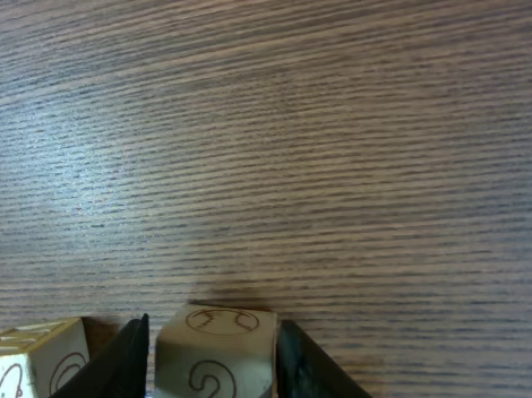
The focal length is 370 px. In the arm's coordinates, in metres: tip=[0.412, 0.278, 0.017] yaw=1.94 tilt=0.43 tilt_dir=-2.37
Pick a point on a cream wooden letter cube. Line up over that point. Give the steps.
Cream wooden letter cube: pixel (214, 344)
Spot straight below the gripper: (211, 337)
Error right in the picture: about 0.001 m
Error up in the picture: about 0.001 m
Picture right, in the arm's axes = (cos(yaw), sin(yaw)) = (cos(1.94), sin(1.94)) = (-0.361, 0.933)
Picture up, in the arm's axes = (-sin(yaw), cos(yaw)) = (-0.933, -0.361)
Move = error right * picture right + error up * picture up = 0.001 * (-0.361, 0.933) + 0.001 * (-0.933, -0.361) = (-0.001, 0.001) m
Goal = tip + move = (0.412, 0.278) + (-0.001, 0.001) = (0.411, 0.279) m
Length of the move = sqrt((-0.001)^2 + 0.001^2) = 0.001 m
Already lined up (within 0.02 m)? 0.001 < 0.02, so yes
